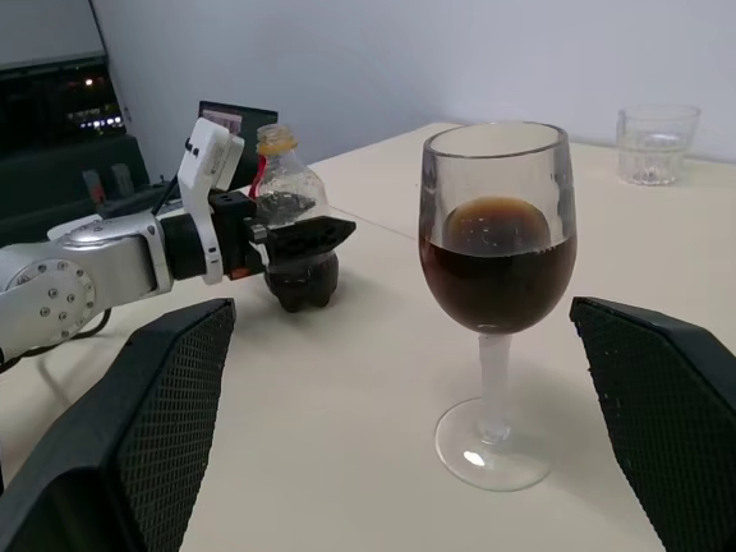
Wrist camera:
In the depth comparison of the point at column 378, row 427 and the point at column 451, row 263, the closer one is the point at column 451, row 263.
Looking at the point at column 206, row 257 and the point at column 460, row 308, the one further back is the point at column 206, row 257.
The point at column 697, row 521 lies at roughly 7.0 centimeters from the camera.
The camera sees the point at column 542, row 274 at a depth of 22.3 centimeters.
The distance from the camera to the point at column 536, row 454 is 30.5 centimeters.
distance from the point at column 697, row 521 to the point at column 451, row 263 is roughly 16.5 centimeters
